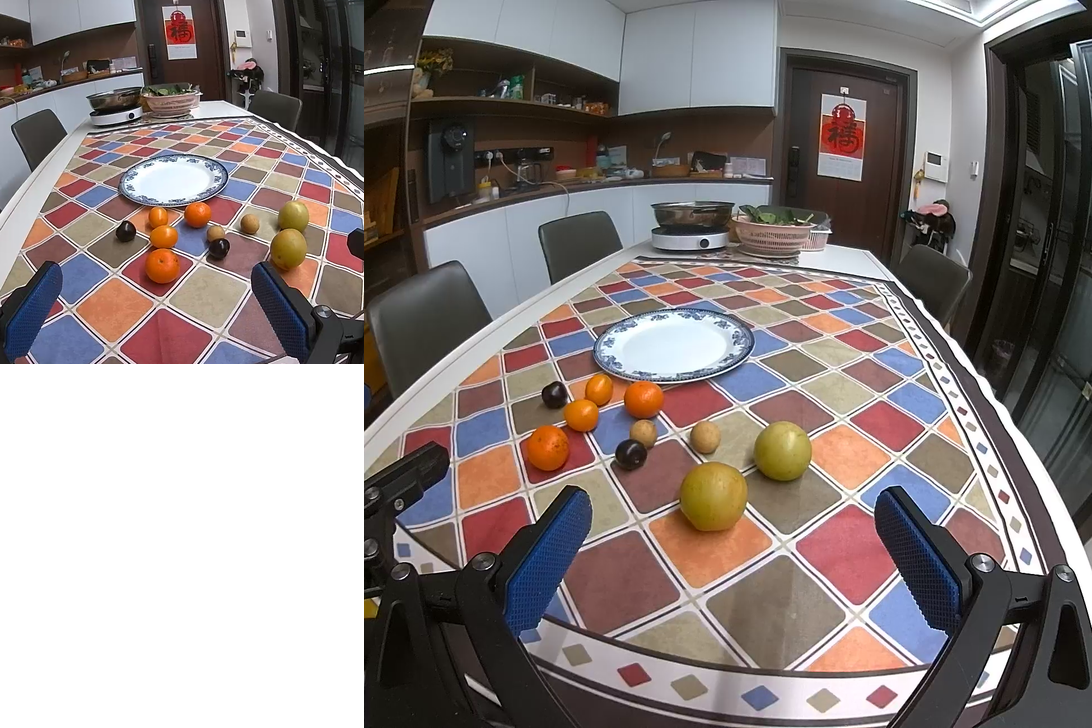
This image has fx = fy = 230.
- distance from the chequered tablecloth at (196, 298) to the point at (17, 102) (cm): 162
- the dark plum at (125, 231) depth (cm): 31
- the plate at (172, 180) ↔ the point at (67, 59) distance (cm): 223
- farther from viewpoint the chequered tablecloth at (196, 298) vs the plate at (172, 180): plate
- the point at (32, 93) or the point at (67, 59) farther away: point at (67, 59)
